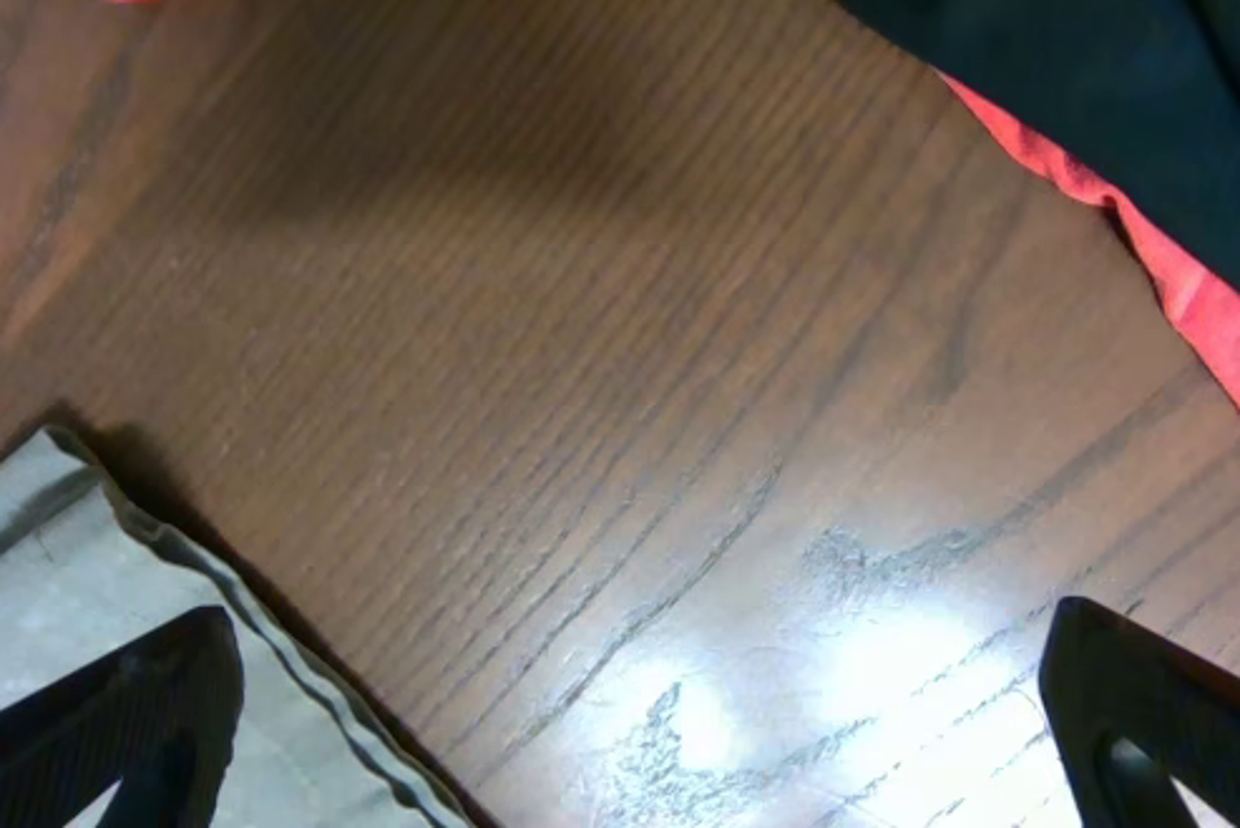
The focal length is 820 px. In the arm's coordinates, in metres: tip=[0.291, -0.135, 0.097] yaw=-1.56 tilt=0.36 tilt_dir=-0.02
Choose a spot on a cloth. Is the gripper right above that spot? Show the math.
Cloth: pixel (46, 575)
Where the gripper would land: (630, 482)
Error right in the picture ≈ -0.147 m
Error up in the picture ≈ -0.025 m
Picture right, in the arm's axes = (cos(yaw), sin(yaw)) = (cos(-1.56), sin(-1.56)) = (0.011, -1.000)
Picture up, in the arm's axes = (-sin(yaw), cos(yaw)) = (1.000, 0.011)
Move = error right * picture right + error up * picture up = -0.147 * (0.011, -1.000) + (-0.025) * (1.000, 0.011) = (-0.027, 0.147) m
New position = tip + move = (0.291, -0.135) + (-0.027, 0.147) = (0.264, 0.012) m
Length of the move = sqrt((-0.027)^2 + 0.147^2) = 0.149 m
Lined up (within 0.02 m)? 0.149 >= 0.02, so no
